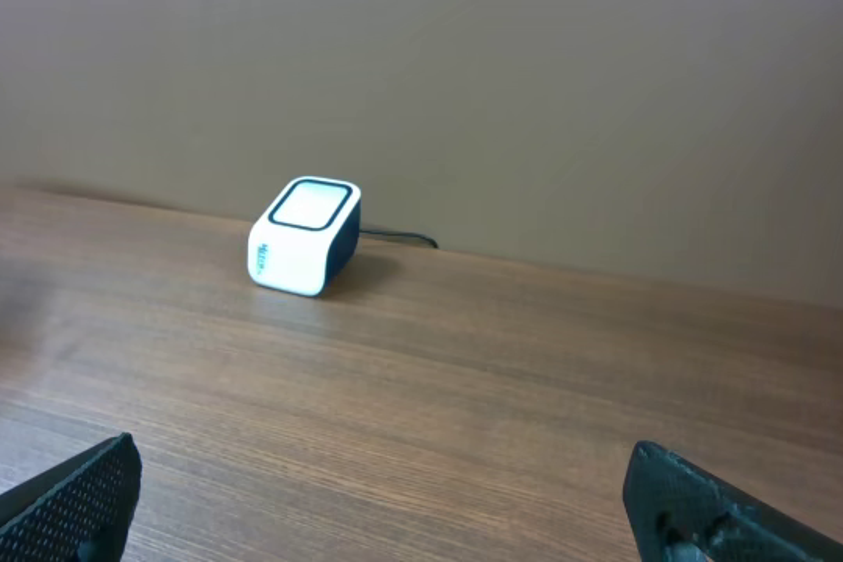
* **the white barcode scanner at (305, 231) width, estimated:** 11.1 centimetres
